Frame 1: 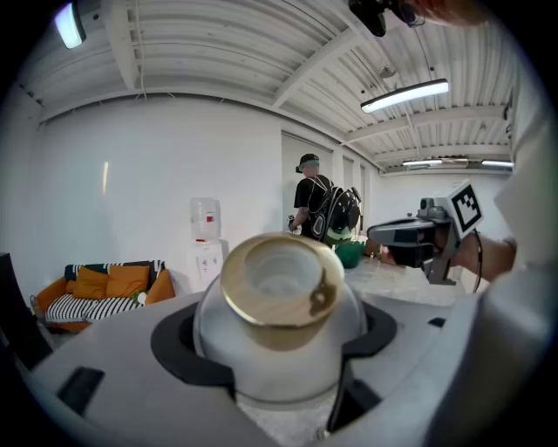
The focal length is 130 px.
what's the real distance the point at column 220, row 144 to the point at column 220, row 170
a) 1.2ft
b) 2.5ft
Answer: a) 1.2ft
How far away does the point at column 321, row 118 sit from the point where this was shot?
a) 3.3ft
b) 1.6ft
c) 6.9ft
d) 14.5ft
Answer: c) 6.9ft
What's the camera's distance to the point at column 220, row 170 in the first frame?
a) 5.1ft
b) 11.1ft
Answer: a) 5.1ft
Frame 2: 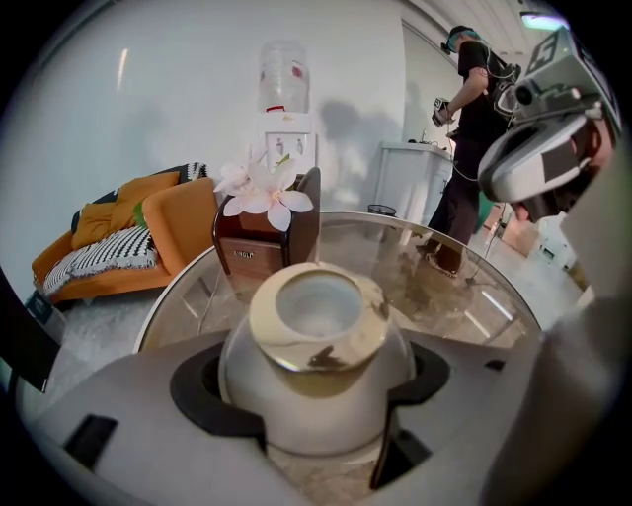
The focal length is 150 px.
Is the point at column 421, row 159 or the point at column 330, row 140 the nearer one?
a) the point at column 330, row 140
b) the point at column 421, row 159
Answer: b) the point at column 421, row 159
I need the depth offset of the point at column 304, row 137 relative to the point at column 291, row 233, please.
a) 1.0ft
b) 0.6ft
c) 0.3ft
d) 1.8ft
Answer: d) 1.8ft
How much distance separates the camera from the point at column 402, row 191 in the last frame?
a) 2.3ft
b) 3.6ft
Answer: b) 3.6ft
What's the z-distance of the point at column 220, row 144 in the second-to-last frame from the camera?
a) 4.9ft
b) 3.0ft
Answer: a) 4.9ft
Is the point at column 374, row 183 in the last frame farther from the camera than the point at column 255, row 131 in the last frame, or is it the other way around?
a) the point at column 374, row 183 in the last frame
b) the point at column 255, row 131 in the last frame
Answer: a) the point at column 374, row 183 in the last frame
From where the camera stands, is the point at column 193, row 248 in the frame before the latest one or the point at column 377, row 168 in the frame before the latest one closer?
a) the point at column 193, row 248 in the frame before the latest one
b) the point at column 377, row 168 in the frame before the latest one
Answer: a) the point at column 193, row 248 in the frame before the latest one
